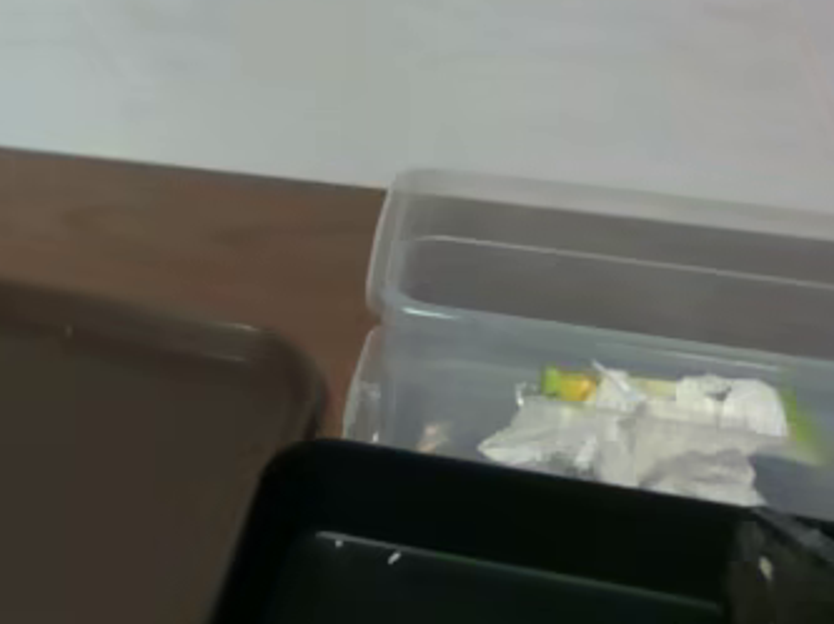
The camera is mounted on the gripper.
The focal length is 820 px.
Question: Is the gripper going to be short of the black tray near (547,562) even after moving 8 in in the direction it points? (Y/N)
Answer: N.

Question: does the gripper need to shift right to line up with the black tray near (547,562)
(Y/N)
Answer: Y.

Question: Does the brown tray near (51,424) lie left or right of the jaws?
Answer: Left.

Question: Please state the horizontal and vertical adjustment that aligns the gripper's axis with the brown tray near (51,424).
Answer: 0.117 m to the left, 0.137 m down.

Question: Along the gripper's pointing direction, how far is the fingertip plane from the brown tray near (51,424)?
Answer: About 0.234 m.

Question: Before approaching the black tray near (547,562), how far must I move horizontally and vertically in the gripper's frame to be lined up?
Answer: 0.090 m to the right, 0.152 m down.

